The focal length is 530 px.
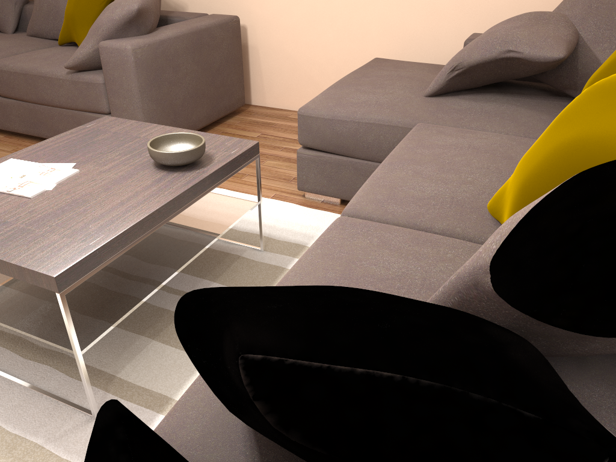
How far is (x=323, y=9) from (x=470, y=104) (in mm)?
1803

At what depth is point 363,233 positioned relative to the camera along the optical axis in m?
1.63

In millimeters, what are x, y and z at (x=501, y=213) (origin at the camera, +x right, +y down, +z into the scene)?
(570, -52, 1571)

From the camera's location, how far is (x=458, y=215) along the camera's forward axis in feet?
5.60

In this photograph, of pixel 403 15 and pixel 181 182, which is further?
pixel 403 15

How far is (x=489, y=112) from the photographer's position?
8.44 feet

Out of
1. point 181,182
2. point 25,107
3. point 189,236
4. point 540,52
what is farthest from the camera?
point 25,107

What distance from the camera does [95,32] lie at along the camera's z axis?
323 centimetres

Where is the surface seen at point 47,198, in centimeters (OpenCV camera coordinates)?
(-89, -11, 183)

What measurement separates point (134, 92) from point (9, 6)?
2.23 metres

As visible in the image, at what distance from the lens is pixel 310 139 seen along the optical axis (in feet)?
9.30

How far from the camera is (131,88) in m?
3.23

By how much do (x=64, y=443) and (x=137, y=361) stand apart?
1.21 ft

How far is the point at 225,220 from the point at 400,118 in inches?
39.1

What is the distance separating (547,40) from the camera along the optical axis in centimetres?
240

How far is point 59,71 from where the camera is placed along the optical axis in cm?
343

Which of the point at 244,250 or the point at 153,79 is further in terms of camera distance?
the point at 153,79

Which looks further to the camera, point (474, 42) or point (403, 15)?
point (403, 15)

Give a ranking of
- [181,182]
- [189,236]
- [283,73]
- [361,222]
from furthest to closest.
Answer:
1. [283,73]
2. [189,236]
3. [181,182]
4. [361,222]

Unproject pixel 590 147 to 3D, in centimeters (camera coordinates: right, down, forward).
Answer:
(64, -19, 120)

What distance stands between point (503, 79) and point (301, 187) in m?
1.20

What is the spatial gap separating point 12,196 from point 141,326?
66cm

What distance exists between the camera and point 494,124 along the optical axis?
2470 millimetres
